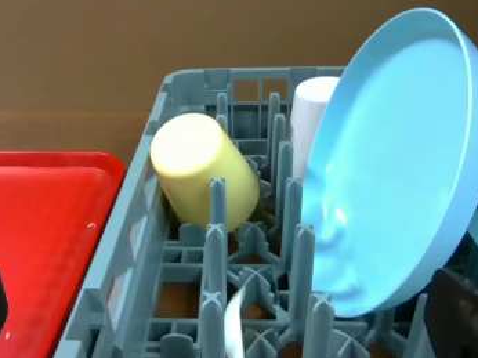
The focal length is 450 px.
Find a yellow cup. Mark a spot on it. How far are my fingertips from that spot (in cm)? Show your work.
Where the fingertips would meet: pixel (210, 289), depth ≈ 9.5 cm
Yellow cup: pixel (195, 154), depth ≈ 31.3 cm
Ahead = object depth − fingertip depth = 31.3 − 9.5 = 21.8 cm
Right of the fingertips ≈ -1.1 cm
Down from the fingertips ≈ -1.4 cm
Distance = √(ahead² + right² + down²) = √(21.8² + (-1.1)² + (-1.4)²) = 21.9 cm
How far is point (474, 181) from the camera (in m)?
0.19
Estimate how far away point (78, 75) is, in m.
0.64
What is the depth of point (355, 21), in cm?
57.6
